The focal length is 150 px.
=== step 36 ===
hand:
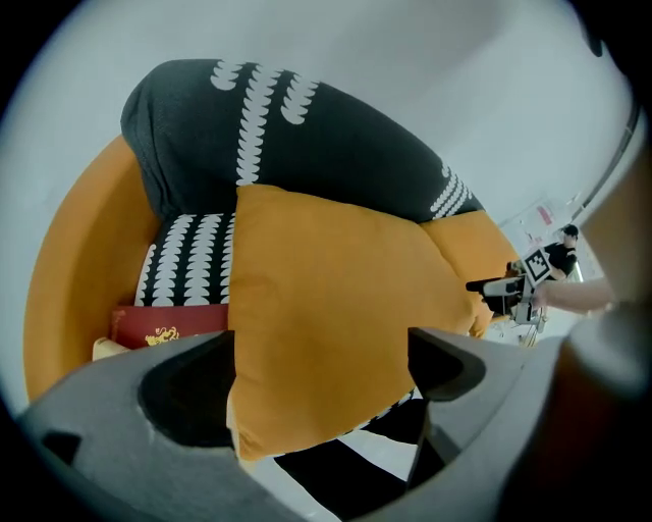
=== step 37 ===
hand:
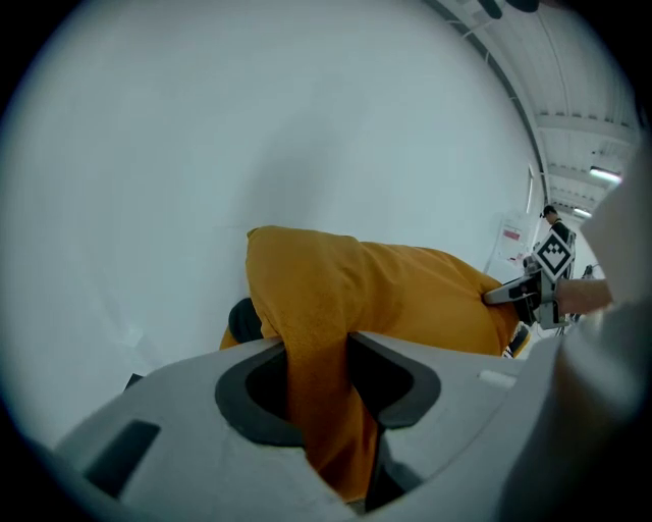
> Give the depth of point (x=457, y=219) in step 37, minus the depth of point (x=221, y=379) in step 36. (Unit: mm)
673mm
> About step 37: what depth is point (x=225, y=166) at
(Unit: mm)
399mm
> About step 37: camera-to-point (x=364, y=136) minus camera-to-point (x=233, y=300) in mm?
-78mm
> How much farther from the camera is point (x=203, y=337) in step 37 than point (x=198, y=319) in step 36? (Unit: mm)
380mm
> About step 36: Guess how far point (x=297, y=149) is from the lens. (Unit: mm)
256mm
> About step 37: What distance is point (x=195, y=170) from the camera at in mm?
368mm
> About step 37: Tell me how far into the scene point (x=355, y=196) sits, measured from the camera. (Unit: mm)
546mm
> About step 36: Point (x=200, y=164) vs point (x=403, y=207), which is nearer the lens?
point (x=200, y=164)
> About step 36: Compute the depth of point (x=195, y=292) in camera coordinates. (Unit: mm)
223mm
